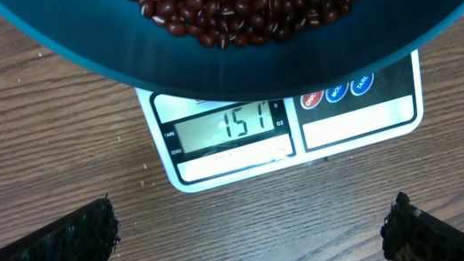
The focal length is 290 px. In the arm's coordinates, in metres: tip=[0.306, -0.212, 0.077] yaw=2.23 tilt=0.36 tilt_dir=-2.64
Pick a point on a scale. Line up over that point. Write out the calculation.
Scale: pixel (225, 142)
Spot straight below the gripper: (248, 161)
Error right in the image ≈ -0.014 m
Error up in the image ≈ 0.012 m
Image right, in the arm's axes = (cos(yaw), sin(yaw)) = (cos(2.23), sin(2.23)) = (-0.612, 0.790)
Image up, in the arm's axes = (-sin(yaw), cos(yaw)) = (-0.790, -0.612)
Move = error right * image right + error up * image up = -0.014 * (-0.612, 0.790) + 0.012 * (-0.790, -0.612) = (-0.001, -0.018) m
Target = tip + move = (0.306, -0.212) + (-0.001, -0.018) = (0.305, -0.230) m
Length of the move = sqrt((-0.001)^2 + (-0.018)^2) = 0.018 m
Lined up before moving (within 0.02 m)? 0.018 < 0.02, so yes
